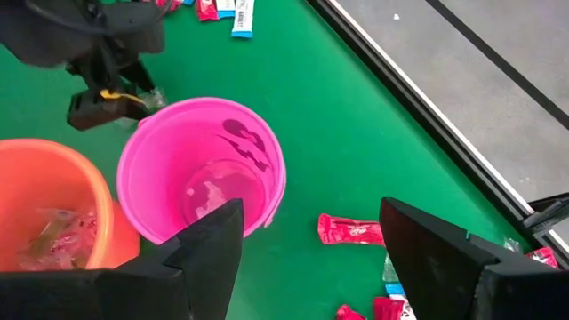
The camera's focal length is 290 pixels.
1. Side offset from my fingertips to the red candy at column 340, row 230? Give it in inches.
2.0 in right
2. What is the lateral distance, with direction, from the gripper tips to the orange bucket at column 50, row 178? Give it in inches.
9.5 in left
3. What's the forward offset of the red candy at column 340, row 230 from the fingertips along the tool axis? Give it in inches.
7.7 in
4. Please report the distance between the fingertips and the pink bucket at column 202, row 159. Give it in inches.
11.2 in
5. Please tell me how far I should go up or down in the gripper frame to center on the red candy at column 340, row 230. Give it in inches.
5.6 in down
